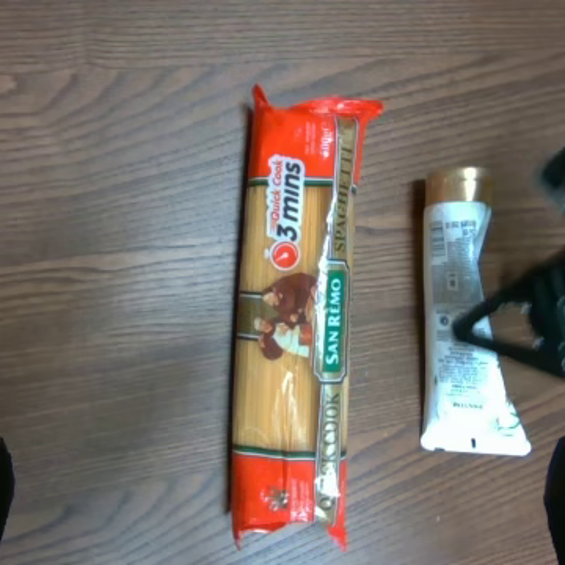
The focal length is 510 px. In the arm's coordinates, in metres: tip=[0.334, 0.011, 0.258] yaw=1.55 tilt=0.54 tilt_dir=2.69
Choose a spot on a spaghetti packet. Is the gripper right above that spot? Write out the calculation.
Spaghetti packet: pixel (291, 361)
Where the gripper would land: (174, 340)
Error right in the image ≈ 0.073 m
Error up in the image ≈ -0.010 m
Image right, in the arm's axes = (cos(yaw), sin(yaw)) = (cos(1.55), sin(1.55)) = (0.021, 1.000)
Image up, in the arm's axes = (-sin(yaw), cos(yaw)) = (-1.000, 0.021)
Move = error right * image right + error up * image up = 0.073 * (0.021, 1.000) + (-0.010) * (-1.000, 0.021) = (0.012, 0.073) m
Target = tip + move = (0.334, 0.011) + (0.012, 0.073) = (0.346, 0.084) m
Distance to move = sqrt(0.012^2 + 0.073^2) = 0.074 m
Lined up (within 0.02 m)? 0.074 >= 0.02, so no
